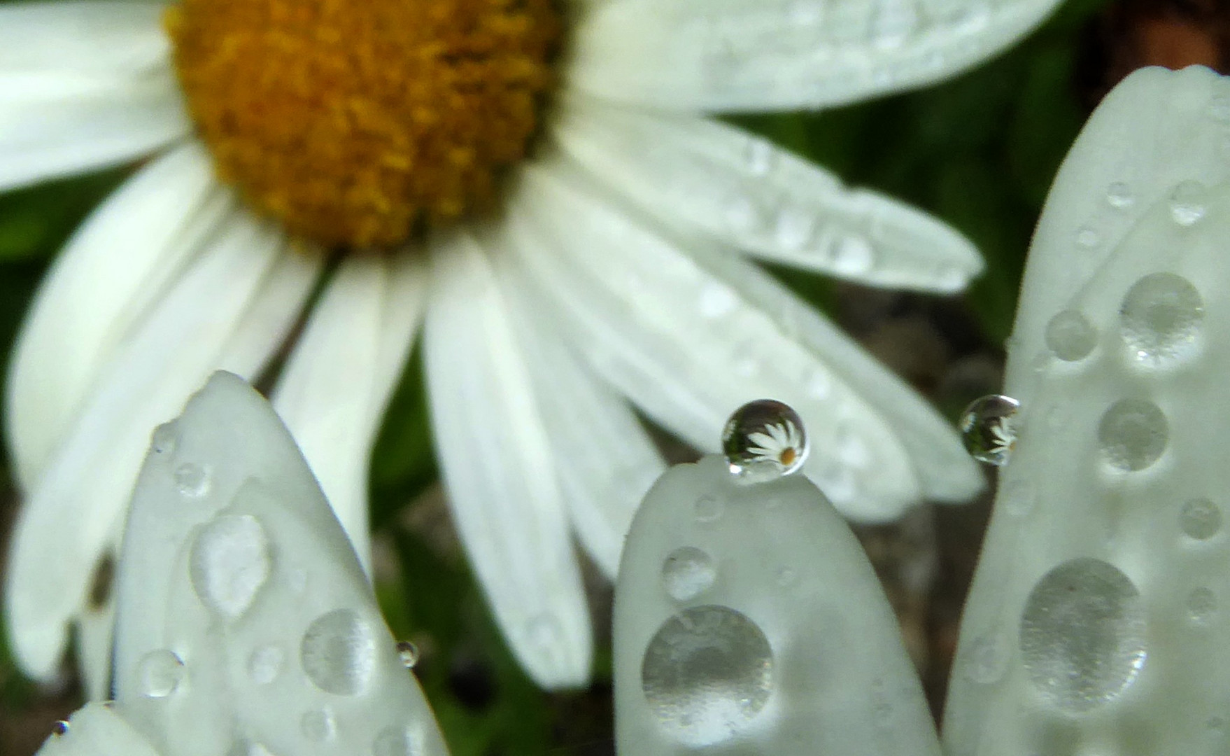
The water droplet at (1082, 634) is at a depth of 48mm.
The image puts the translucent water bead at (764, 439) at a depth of 55mm.
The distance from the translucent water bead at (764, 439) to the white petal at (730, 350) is 24mm.
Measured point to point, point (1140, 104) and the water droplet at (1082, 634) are 17mm apart.
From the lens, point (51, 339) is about 90mm away.
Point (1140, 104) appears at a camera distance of 54mm.
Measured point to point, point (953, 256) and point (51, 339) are 45mm apart.
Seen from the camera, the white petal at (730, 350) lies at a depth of 78mm.
